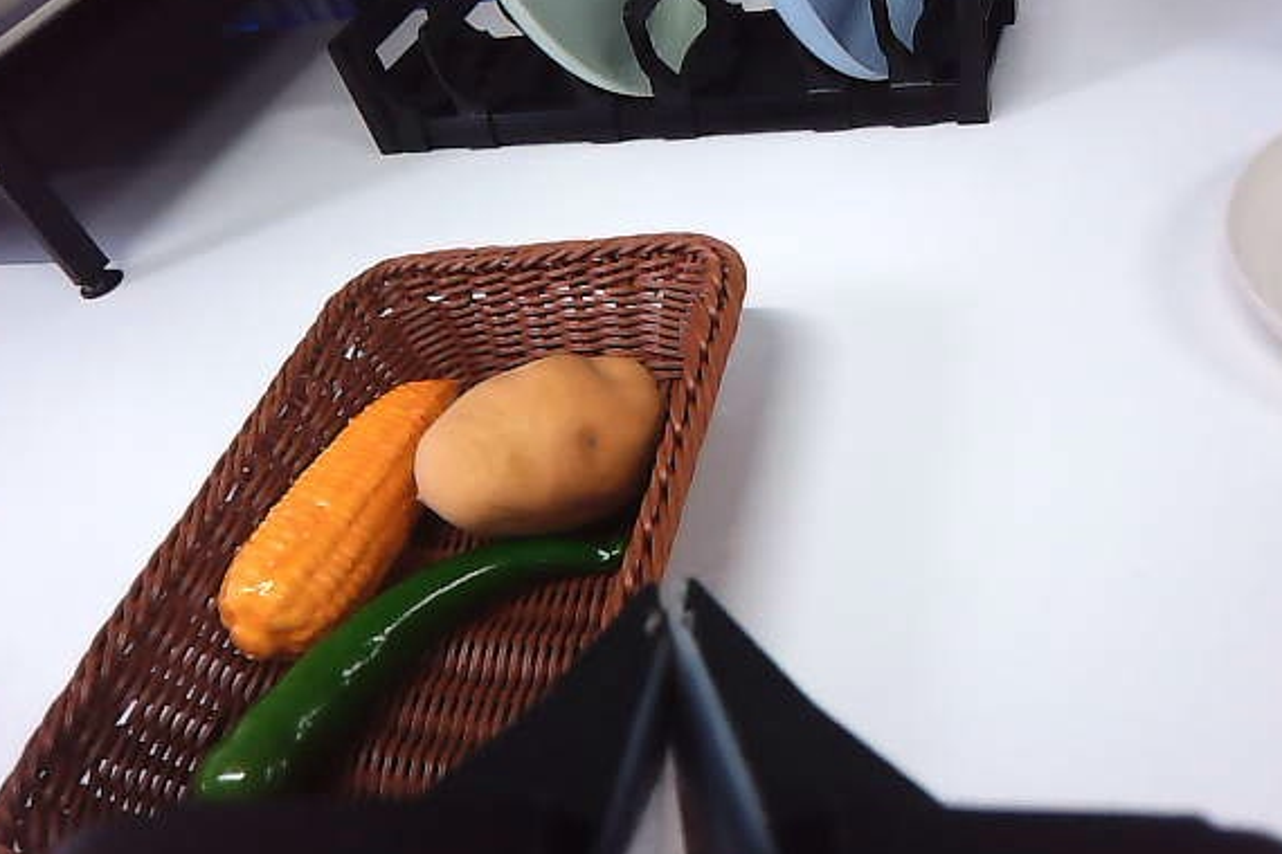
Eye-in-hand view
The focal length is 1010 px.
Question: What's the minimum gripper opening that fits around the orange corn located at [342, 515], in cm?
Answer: 4.8 cm.

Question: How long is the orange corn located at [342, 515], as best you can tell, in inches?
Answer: 5.3 in.

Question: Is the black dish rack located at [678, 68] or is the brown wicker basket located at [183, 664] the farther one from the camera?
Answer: The black dish rack.

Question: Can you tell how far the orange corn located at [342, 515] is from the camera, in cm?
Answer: 36.7 cm.

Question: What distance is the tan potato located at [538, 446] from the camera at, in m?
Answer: 0.345 m.

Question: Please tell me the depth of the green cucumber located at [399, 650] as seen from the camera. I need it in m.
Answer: 0.348 m.

